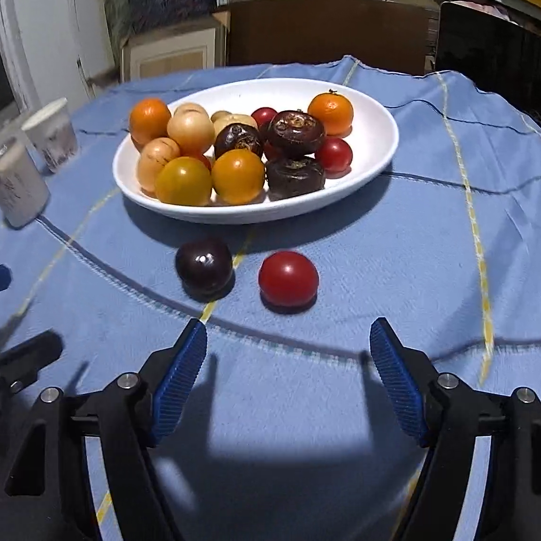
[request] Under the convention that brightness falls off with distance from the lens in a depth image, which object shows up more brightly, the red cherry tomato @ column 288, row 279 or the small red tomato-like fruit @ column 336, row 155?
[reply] The red cherry tomato.
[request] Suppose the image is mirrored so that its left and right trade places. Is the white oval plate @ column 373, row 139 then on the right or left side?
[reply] Left.
